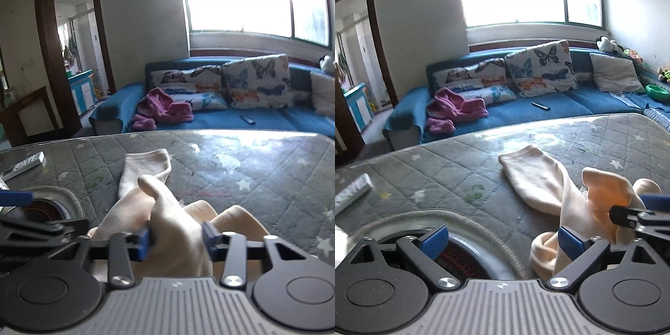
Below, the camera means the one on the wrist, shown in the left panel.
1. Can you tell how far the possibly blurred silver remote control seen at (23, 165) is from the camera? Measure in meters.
0.39 m
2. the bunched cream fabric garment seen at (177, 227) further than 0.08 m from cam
yes
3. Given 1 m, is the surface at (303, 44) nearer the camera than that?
no
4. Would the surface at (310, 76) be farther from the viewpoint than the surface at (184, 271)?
yes
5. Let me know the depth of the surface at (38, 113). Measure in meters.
2.09 m
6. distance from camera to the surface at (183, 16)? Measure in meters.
1.35 m
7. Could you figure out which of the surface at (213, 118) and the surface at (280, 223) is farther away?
the surface at (213, 118)
